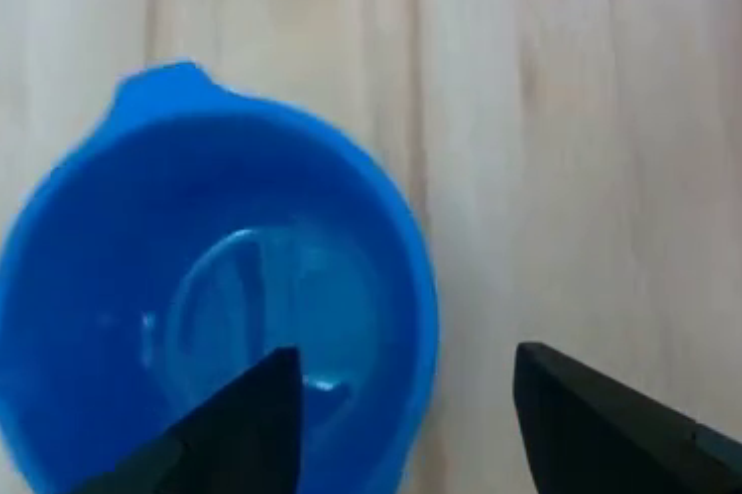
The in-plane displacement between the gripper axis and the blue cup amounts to 41 millimetres left and 7 millimetres up.
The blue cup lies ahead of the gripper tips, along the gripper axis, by 47 millimetres.
